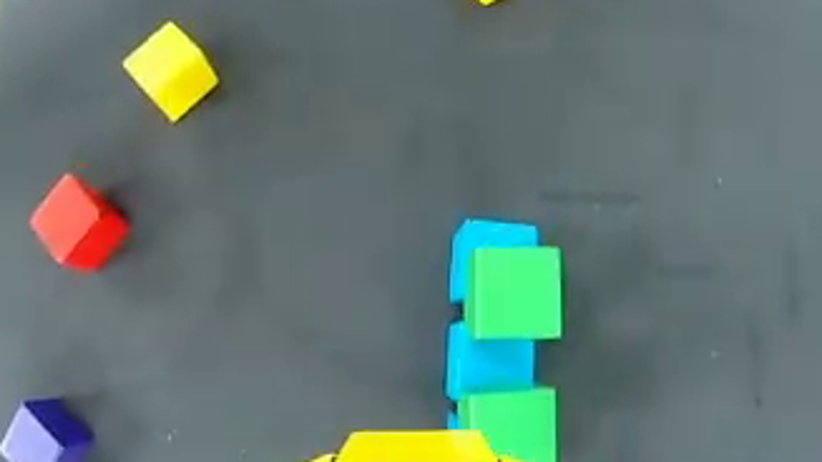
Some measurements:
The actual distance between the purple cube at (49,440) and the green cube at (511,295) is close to twenty centimetres.
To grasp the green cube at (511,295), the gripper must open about three centimetres.
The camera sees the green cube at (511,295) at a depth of seventeen centimetres.
